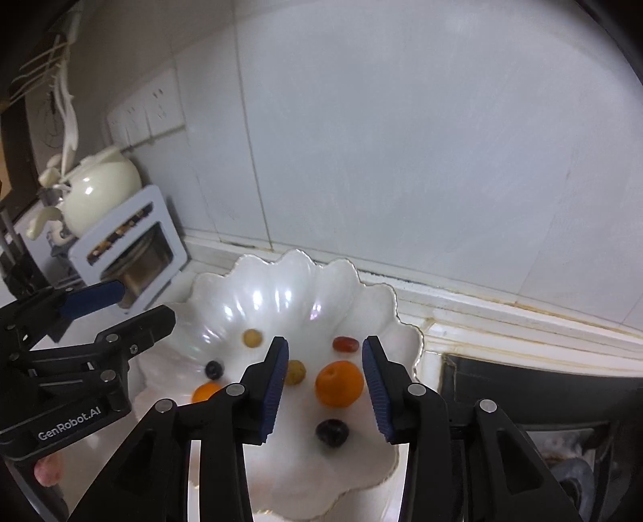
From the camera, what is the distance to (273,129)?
22.4 cm

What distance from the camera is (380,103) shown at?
172 millimetres

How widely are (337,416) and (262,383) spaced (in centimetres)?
16.4

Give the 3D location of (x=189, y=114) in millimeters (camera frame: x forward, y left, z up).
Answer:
(235, 176, 210)

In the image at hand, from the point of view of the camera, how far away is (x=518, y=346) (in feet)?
0.82

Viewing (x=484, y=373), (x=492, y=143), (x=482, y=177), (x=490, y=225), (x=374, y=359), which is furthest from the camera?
(x=484, y=373)

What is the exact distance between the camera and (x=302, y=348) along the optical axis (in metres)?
0.28

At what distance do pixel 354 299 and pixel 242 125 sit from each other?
23.8 centimetres

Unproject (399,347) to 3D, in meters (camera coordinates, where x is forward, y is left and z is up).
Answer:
(0.225, -0.072, -0.069)

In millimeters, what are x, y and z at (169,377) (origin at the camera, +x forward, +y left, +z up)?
(213, 168, -110)

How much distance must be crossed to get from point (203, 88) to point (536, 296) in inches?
18.89

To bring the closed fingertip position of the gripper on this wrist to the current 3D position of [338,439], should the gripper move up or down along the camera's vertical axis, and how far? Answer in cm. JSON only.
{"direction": "down", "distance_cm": 10.4}

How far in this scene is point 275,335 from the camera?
0.948 feet

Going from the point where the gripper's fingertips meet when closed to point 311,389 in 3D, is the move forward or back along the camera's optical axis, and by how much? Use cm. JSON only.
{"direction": "forward", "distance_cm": 10.8}

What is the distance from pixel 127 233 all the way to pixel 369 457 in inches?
16.08

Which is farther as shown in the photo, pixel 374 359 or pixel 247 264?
pixel 247 264

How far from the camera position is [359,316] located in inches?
10.79

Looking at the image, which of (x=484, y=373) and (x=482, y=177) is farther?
(x=484, y=373)

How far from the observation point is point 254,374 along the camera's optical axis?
8.7 centimetres

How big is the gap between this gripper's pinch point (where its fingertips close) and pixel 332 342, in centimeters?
15.3

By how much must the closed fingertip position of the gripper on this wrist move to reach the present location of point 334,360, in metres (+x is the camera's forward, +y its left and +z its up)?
(0.131, -0.009, -0.056)

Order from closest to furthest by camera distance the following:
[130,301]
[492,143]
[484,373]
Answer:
[492,143], [484,373], [130,301]

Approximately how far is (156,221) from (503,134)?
459 millimetres

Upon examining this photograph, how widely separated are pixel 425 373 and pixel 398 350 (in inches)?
2.43

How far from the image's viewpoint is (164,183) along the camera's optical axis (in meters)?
0.34

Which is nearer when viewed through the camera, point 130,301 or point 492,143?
point 492,143

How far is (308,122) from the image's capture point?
207 millimetres
